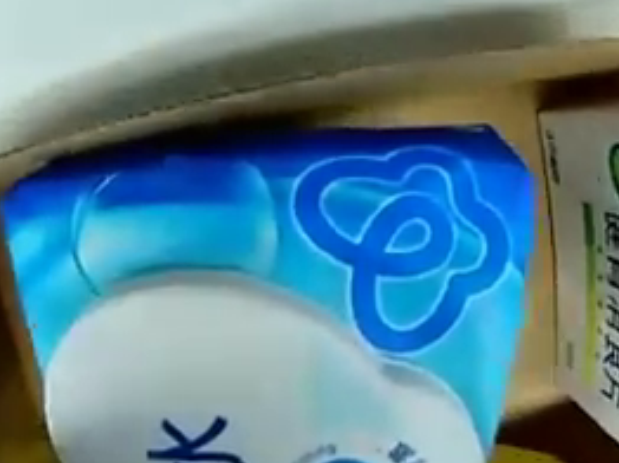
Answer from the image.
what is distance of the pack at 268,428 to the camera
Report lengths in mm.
70
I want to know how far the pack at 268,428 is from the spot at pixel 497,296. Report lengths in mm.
39
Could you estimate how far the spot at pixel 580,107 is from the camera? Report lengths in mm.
149
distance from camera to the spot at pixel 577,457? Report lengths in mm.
174
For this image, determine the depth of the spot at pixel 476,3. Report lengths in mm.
168
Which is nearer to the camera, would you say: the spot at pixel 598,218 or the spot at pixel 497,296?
spot at pixel 497,296
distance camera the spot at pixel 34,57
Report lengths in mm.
156
